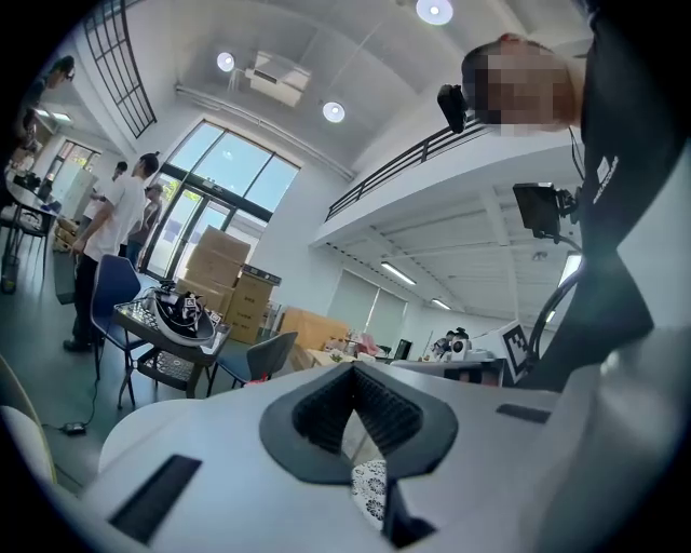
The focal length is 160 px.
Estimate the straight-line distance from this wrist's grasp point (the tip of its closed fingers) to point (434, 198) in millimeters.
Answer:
1732

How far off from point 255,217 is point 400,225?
11.284 ft

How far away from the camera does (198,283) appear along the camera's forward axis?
6.071ft

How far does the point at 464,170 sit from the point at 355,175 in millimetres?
3885

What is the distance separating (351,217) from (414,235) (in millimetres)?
1074

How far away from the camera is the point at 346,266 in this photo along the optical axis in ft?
15.19

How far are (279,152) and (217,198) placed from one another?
2.07m

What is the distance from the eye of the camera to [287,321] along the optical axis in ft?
12.13

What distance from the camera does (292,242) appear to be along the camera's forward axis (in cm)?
386.3

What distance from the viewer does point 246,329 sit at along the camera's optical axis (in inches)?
90.72

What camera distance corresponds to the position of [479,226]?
5.480 feet

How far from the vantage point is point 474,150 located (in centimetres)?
93.4

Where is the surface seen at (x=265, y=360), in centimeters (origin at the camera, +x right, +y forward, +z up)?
(-52.7, 90.6, -51.7)

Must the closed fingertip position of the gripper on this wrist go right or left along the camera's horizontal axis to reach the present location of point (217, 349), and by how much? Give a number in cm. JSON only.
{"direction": "left", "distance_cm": 70.1}

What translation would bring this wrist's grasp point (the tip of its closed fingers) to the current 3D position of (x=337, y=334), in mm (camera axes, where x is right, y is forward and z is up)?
(-302, 4231, -1476)

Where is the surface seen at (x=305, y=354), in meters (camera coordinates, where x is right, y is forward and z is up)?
(-0.921, 3.238, -1.628)

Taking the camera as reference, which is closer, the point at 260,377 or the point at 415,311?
the point at 260,377

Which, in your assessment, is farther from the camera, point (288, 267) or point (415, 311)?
point (415, 311)

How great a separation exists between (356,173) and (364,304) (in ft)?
12.76

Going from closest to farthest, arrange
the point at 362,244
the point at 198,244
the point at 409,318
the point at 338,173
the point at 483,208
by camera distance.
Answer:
the point at 483,208 < the point at 198,244 < the point at 362,244 < the point at 338,173 < the point at 409,318

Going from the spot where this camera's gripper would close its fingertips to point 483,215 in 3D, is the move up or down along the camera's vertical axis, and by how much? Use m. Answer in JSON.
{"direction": "up", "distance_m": 0.788}

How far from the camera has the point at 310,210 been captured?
4.08m

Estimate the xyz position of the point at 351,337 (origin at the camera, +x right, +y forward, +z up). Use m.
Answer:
(0.083, 3.934, -1.471)

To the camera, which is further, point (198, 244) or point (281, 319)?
point (281, 319)

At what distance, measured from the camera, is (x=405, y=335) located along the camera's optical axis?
5.76 meters

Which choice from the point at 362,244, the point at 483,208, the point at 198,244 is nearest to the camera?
the point at 483,208

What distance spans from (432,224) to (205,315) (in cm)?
258.1
